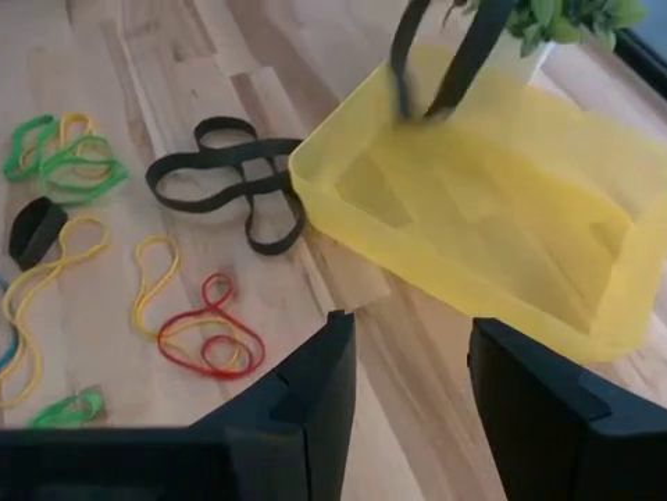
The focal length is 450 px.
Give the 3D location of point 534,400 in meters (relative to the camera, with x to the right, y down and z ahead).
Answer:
(0.032, 0.024, 0.069)

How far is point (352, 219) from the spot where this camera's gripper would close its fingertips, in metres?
0.214

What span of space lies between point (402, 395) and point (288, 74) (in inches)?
13.20

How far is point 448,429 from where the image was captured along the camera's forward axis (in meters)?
0.293

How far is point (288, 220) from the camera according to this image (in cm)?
37.7

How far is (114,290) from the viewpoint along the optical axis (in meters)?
0.348

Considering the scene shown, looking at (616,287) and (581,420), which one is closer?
(581,420)

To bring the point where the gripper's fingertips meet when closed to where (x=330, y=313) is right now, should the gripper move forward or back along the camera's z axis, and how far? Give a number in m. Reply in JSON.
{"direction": "forward", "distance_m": 0.224}

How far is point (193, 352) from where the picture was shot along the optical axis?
1.059 ft

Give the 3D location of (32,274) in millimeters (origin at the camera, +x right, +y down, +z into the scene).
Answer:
(-222, 18, 356)

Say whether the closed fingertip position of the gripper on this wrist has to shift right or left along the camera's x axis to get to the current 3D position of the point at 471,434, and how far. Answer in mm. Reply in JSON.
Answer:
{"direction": "right", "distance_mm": 71}

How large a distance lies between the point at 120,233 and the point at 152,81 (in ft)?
0.581

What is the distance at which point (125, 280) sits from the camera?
35.2cm

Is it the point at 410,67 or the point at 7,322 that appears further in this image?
the point at 410,67

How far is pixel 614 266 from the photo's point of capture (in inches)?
13.83

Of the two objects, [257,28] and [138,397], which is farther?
[257,28]

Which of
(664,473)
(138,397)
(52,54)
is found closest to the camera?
(664,473)

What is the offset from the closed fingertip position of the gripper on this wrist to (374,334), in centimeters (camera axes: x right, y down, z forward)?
(1.0, 4.2, 21.9)

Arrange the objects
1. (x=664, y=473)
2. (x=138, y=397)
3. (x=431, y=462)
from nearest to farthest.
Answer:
1. (x=664, y=473)
2. (x=431, y=462)
3. (x=138, y=397)

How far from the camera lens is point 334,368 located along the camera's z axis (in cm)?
7.6

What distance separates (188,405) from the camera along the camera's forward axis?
1.000 feet

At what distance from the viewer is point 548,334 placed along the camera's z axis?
0.273m

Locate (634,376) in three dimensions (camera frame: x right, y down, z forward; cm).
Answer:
(21.7, 9.1, 30.6)

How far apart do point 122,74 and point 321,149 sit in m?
0.247

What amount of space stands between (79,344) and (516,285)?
320mm

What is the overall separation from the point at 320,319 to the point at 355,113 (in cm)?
16.9

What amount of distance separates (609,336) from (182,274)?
319 mm
